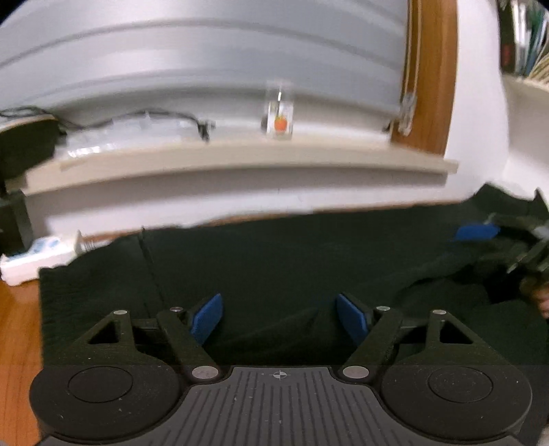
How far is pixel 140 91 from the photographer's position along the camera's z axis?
280mm

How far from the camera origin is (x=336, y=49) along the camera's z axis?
361 mm

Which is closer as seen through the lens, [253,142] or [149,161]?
[149,161]

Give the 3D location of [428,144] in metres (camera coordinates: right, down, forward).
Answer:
(0.320, -0.191, 0.462)

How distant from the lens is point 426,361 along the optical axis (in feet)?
0.188

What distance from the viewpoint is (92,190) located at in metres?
0.264

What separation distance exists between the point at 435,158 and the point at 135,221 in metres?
0.557

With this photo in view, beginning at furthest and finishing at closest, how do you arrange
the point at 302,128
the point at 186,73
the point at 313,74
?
the point at 302,128 → the point at 313,74 → the point at 186,73

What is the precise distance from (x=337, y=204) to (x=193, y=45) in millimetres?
356

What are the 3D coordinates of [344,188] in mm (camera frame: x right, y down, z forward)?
(112, -79, 435)

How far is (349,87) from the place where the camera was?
0.408m

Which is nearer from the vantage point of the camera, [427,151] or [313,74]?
[313,74]

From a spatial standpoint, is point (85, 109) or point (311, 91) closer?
point (85, 109)

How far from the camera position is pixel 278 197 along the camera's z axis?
390 mm

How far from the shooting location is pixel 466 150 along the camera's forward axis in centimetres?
54.7

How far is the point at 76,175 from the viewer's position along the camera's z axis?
0.213 metres

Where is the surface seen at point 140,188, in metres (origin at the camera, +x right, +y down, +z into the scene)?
(-0.183, -0.058, 0.295)

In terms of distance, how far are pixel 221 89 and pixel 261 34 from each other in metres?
0.111

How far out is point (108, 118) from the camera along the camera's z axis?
28.6cm

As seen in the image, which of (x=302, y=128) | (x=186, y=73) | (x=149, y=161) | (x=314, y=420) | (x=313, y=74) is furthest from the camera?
(x=302, y=128)

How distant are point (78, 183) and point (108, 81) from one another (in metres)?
0.159

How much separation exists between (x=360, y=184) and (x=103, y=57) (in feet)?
1.571

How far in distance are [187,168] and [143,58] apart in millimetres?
192
